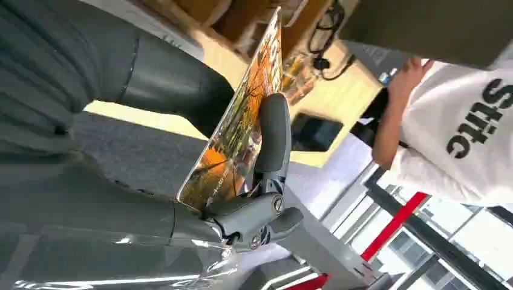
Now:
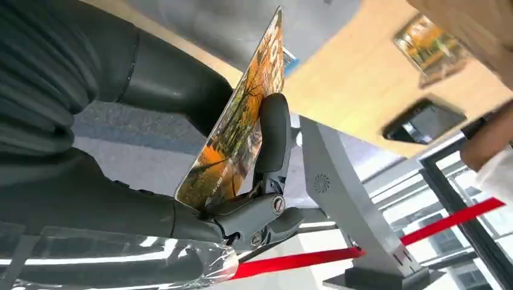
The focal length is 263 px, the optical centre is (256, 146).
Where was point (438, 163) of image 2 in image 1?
[378, 183]
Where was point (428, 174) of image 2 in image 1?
[374, 193]
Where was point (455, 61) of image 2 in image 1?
[305, 83]
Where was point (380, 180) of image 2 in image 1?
[336, 211]
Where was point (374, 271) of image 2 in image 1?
out of view
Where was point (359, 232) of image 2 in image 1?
[319, 258]
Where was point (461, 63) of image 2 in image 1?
[309, 83]
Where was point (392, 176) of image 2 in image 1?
[345, 204]
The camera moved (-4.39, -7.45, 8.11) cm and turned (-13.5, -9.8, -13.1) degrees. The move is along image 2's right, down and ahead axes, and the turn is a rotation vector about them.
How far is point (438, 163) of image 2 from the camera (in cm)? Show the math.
Match in image 1: (378, 183)
Lens distortion: small
Without the rotation = (378, 183) rotated by (13.5, 9.8, 13.1) degrees = (429, 156)
Shift in x = 429 - 438 = -9 px, too small to triangulate
Estimated depth ≈ 290.1 cm
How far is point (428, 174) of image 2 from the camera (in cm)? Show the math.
Match in image 1: (374, 193)
Lens distortion: small
Without the rotation = (374, 193) rotated by (13.5, 9.8, 13.1) degrees = (421, 165)
Shift in y = 165 - 174 = -9 px, too small to triangulate
Estimated depth ≈ 289.4 cm
